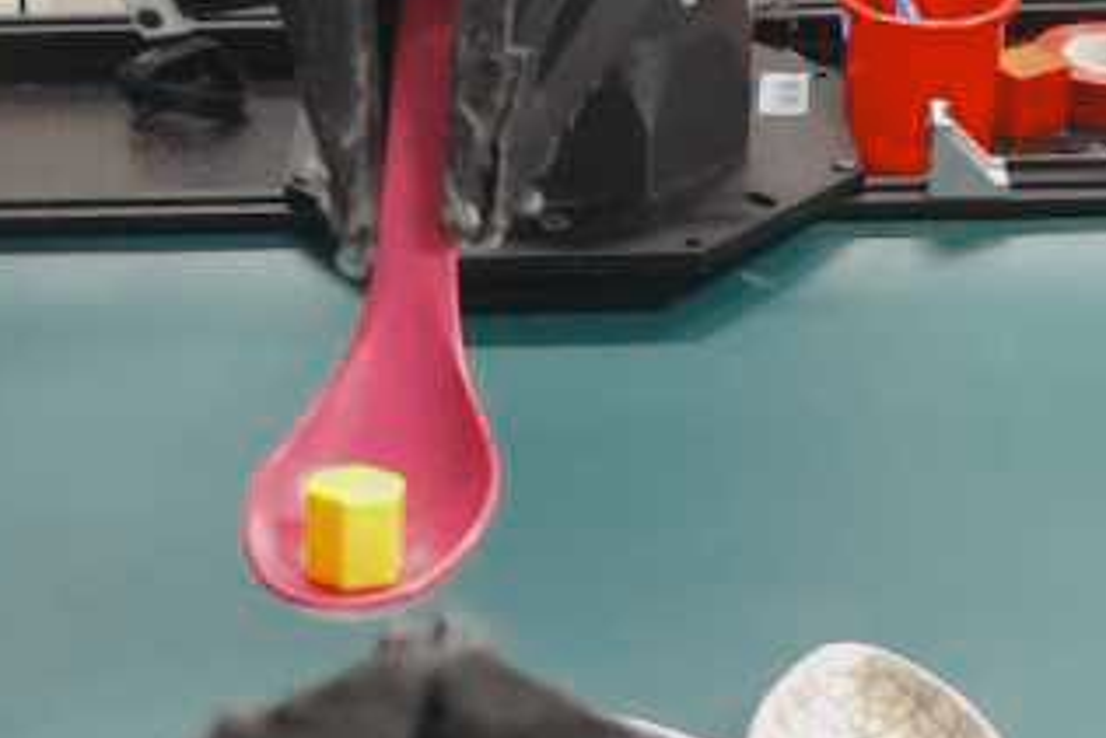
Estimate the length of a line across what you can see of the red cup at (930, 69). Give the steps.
True size ~ 5.5 cm
Edges: (848, 69), (995, 69)
Size in the image = 995 - 848 = 147 px
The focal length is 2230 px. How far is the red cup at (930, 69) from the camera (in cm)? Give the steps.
Distance from the camera = focal length * true size / size in the image = 2230 * 5.5 / 147 = 83.4 cm
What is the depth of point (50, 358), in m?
0.761
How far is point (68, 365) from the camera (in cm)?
75.6
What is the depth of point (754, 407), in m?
0.717
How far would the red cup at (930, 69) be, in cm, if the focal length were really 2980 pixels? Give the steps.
Distance from the camera = focal length * true size / size in the image = 2980 * 5.5 / 147 = 111.5 cm
